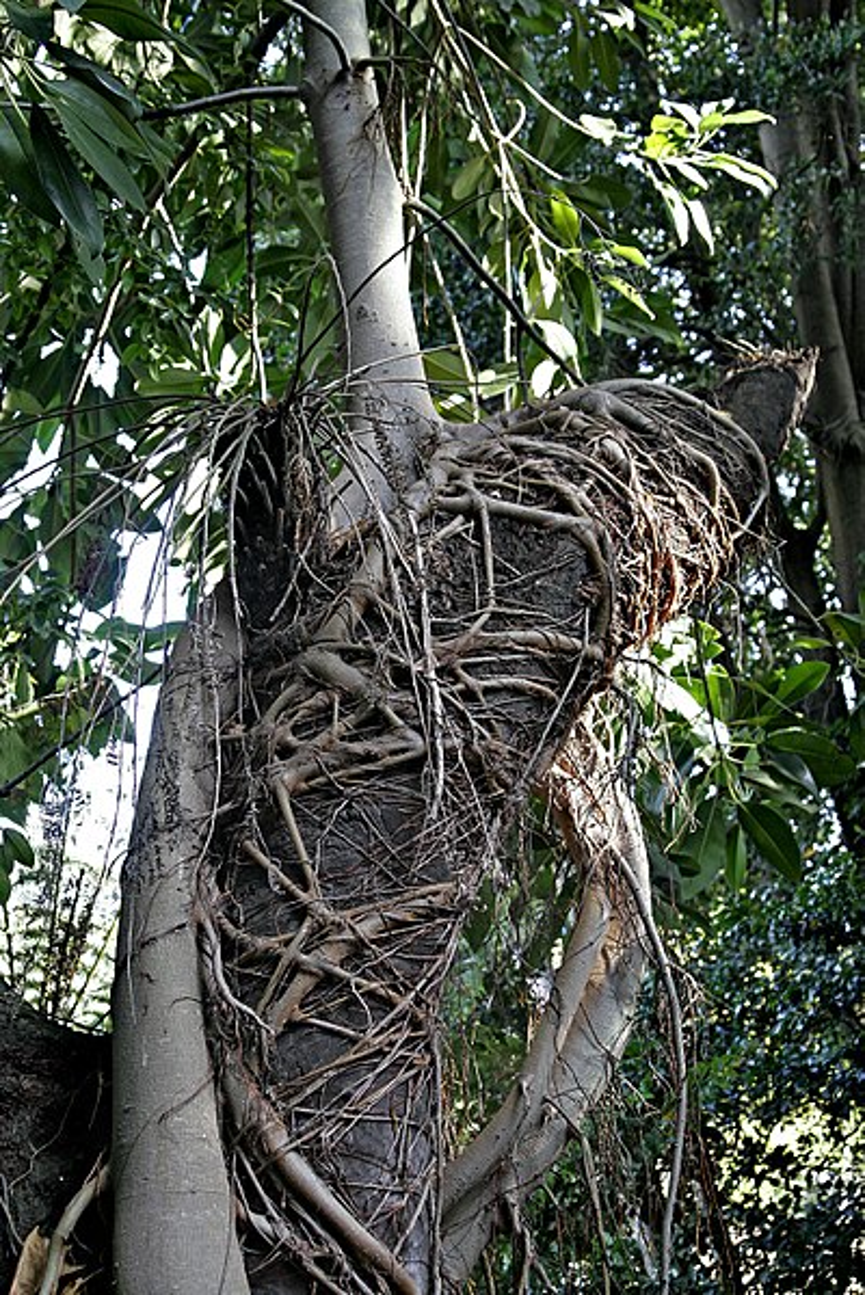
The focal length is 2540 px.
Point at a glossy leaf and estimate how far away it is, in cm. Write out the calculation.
Pixel: (102, 161)
Edge pixels: (61, 109), (143, 210)
Size in the image = sqrt((143 - 61)^2 + (210 - 109)^2) = 130 px
True size: about 20.0 cm
Distance from the camera = focal length * true size / size in the image = 2540 * 20.0 / 130 = 390.8 cm
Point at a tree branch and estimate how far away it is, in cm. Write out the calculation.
Pixel: (567, 1012)
Edge pixels: (459, 1285), (606, 757)
Size in the image = sqrt((606 - 459)^2 + (1285 - 757)^2) = 548 px
True size: about 87.4 cm
Distance from the camera = focal length * true size / size in the image = 2540 * 87.4 / 548 = 405.1 cm
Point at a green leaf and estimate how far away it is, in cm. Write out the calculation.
Pixel: (65, 182)
Edge pixels: (33, 109), (98, 254)
Size in the image = sqrt((98 - 33)^2 + (254 - 109)^2) = 159 px
True size: about 24.7 cm
Distance from the camera = focal length * true size / size in the image = 2540 * 24.7 / 159 = 394.6 cm
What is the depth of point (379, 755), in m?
3.689
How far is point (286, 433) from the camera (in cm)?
391.6
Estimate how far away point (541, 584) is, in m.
3.894
